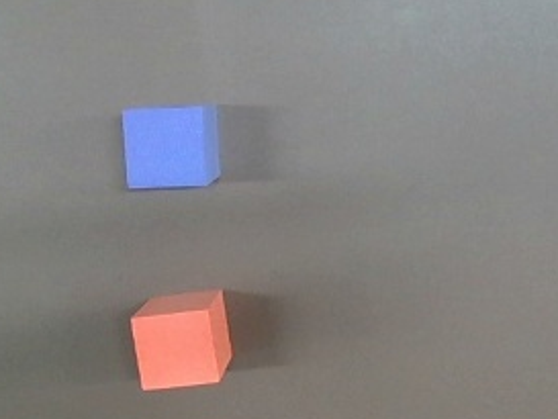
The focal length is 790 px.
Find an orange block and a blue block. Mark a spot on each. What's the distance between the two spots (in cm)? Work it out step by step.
Orange block: pixel (182, 330), depth ≈ 61.9 cm
Blue block: pixel (172, 144), depth ≈ 59.4 cm
Difference in the image plane ≈ 14.4 cm
Depth difference = 61.9 - 59.4 = 2.5 cm
Total distance = sqrt(difference in the image plane^2 + depth difference^2) = sqrt(14.4^2 + 2.5^2) = 14.6 cm
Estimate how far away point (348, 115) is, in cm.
65.2
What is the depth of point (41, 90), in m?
0.651
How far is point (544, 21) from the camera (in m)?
0.639
